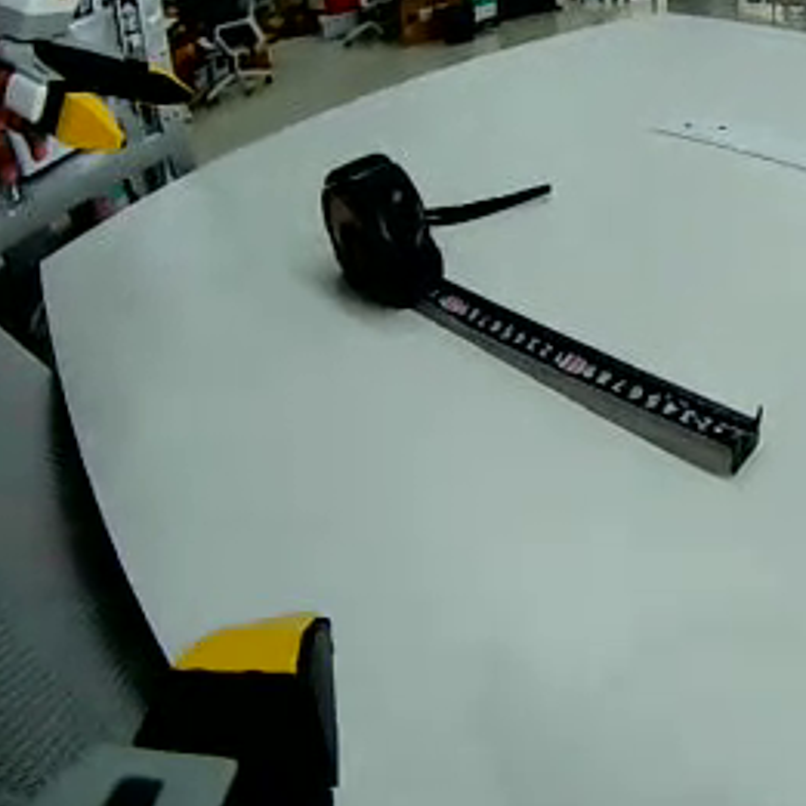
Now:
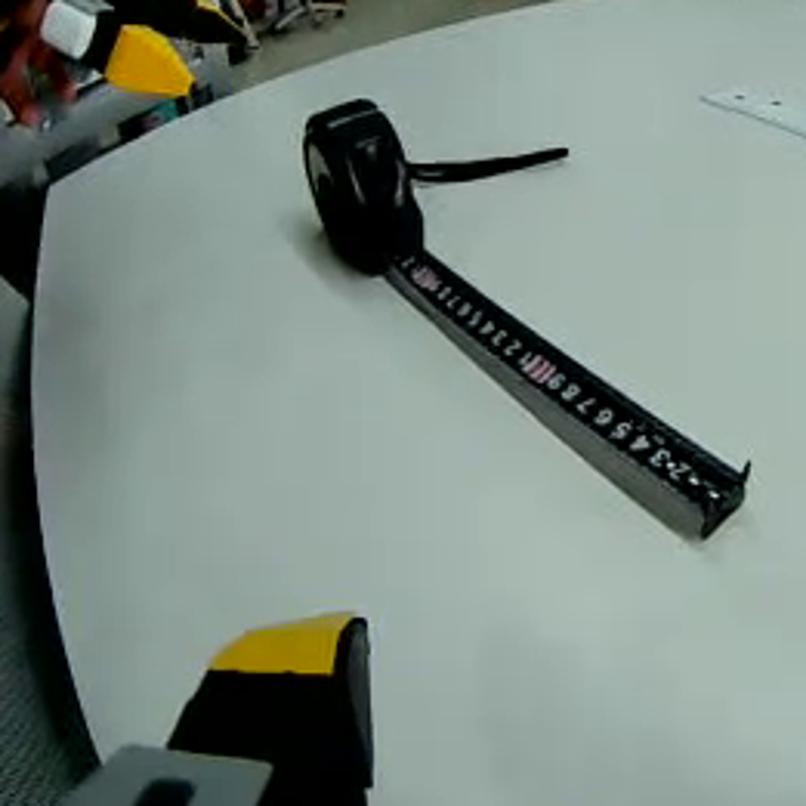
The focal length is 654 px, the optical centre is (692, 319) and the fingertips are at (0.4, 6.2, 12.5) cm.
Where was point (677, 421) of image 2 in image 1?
[694, 388]
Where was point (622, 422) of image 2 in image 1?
[652, 395]
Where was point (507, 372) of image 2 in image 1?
[547, 370]
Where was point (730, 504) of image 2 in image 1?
[750, 443]
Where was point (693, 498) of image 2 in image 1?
[720, 442]
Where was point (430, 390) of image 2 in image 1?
[473, 401]
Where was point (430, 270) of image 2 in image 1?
[457, 297]
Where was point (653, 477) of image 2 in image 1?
[684, 431]
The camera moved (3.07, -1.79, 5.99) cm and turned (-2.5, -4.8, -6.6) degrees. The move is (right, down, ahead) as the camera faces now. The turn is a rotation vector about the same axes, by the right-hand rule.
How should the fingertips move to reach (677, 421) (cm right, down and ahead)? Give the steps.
In image 1: (694, 388)
Lens distortion: small
Corrected for the turn = (694, 388) rotated by (2.5, 4.8, 6.6) degrees = (742, 362)
Disparity in x = 742 - 677 = 65 px
Pixels from centre = 742 - 692 = 50 px
Depth = (focal length * move right - pixels from centre * move ahead) / disparity = (654 * 3.07 - 50 * 5.99) / 65 = (2007.78 - 299.5) / 65 = 1708.28 / 65 = 26.3 cm
Right of the camera = (x - centre x) * depth / focal length = (677 - 692) * 26.3 / 654 = -0.6 cm
Down from the camera = (y - centre y) * depth / focal length = (421 - 319) * 26.3 / 654 = 4.1 cm
From the fingertips = (right, down, depth) - fingertips = (-0.6, 4.1, 26.3) - (0.4, 6.2, 12.5) = (-1.0, -2.1, 13.8) cm
Between the fingers? no
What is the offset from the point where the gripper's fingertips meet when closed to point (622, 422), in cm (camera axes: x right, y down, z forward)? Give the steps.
In image 1: (652, 395)
Lens distortion: small
Corrected for the turn = (652, 395) rotated by (2.5, 4.8, 6.6) degrees = (700, 364)
Disparity in x = 700 - 622 = 78 px
Pixels from centre = 700 - 692 = 8 px
Depth = (focal length * move right - pixels from centre * move ahead) / disparity = (654 * 3.07 - 8 * 5.99) / 78 = (2007.78 - 47.92) / 78 = 1959.86 / 78 = 25.1 cm
Right of the camera = (x - centre x) * depth / focal length = (622 - 692) * 25.1 / 654 = -2.7 cm
Down from the camera = (y - centre y) * depth / focal length = (422 - 319) * 25.1 / 654 = 4.0 cm
From the fingertips = (right, down, depth) - fingertips = (-2.7, 4.0, 25.1) - (0.4, 6.2, 12.5) = (-3.1, -2.2, 12.6) cm
Between the fingers? no
